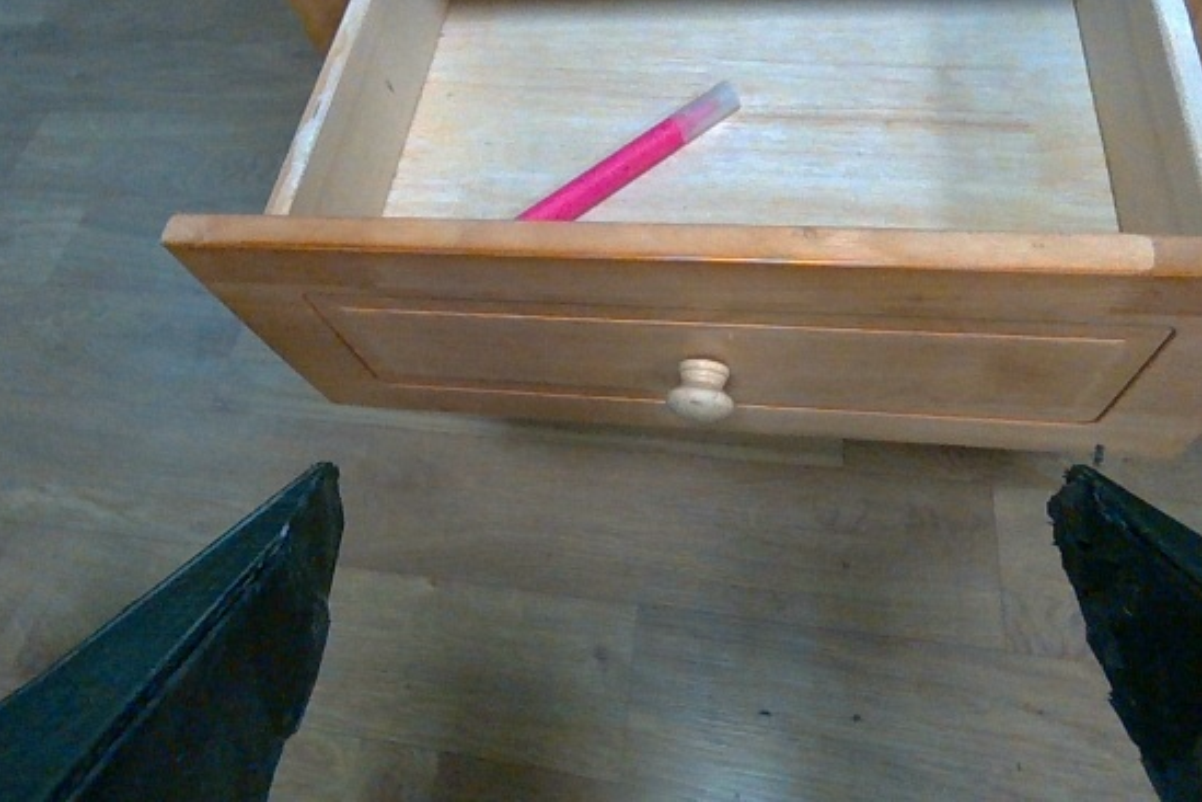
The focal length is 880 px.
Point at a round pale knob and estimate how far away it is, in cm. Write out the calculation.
Location: (701, 402)
Edge pixels: (700, 360), (700, 421)
Size in the image = 421 - 360 = 61 px
True size ~ 2.2 cm
Distance from the camera = focal length * true size / size in the image = 880 * 2.2 / 61 = 31.7 cm
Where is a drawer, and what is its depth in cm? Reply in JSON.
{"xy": [1032, 307], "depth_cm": 26.0}
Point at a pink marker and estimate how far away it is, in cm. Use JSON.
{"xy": [598, 182], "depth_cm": 40.1}
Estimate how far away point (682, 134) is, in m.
0.410
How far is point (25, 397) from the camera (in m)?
0.755
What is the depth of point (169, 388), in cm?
73.8
